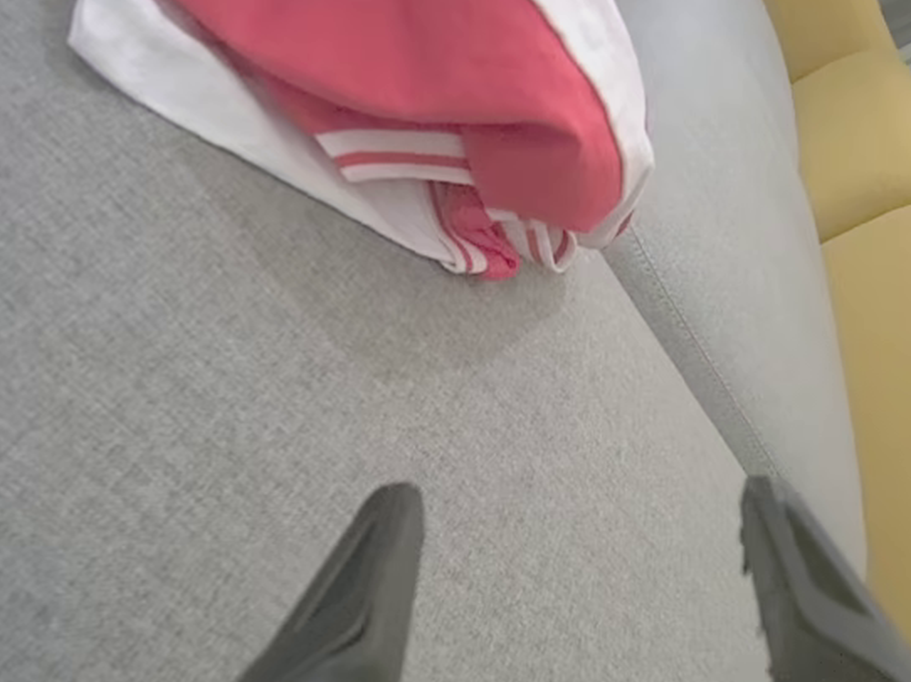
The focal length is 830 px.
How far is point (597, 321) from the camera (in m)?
0.38
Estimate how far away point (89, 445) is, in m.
0.15
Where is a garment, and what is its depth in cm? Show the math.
Position in the image: (392, 14)
Edge pixels: (69, 36), (629, 36)
Size in pixels = 629 - 69 = 560 px
Actual size ≈ 13.8 cm
Depth = focal length · actual size / size in pixels = 830 · 13.8 / 560 = 20.5 cm
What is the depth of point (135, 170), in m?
0.18
